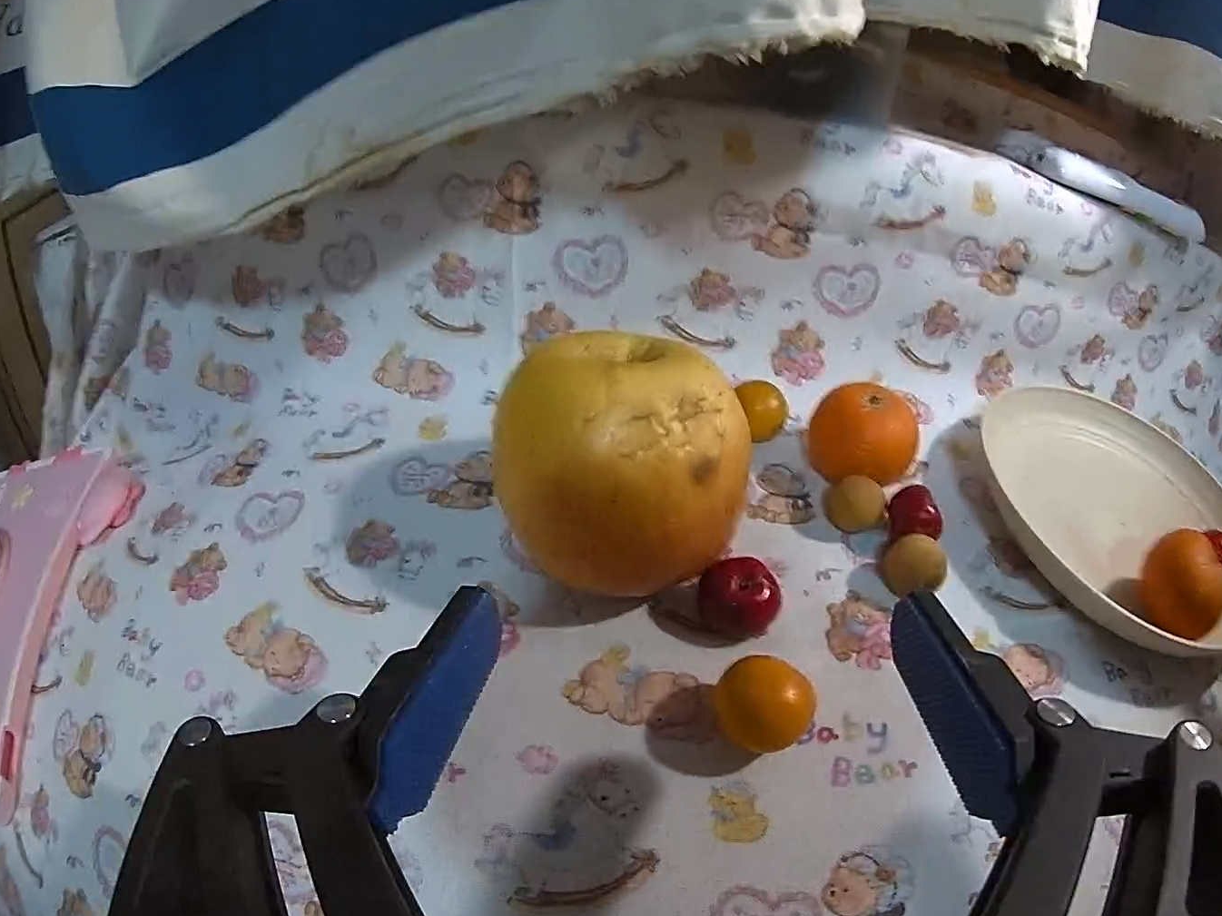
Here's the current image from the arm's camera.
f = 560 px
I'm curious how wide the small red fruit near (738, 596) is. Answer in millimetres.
28 mm or so.
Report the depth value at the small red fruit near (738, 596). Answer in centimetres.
Roughly 16.9 cm.
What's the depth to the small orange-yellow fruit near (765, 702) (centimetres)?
I'd say 13.2 cm.
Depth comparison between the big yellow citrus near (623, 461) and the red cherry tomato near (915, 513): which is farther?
I think the red cherry tomato.
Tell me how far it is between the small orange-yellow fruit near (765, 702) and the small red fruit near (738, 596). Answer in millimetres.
It comes to 41 mm.
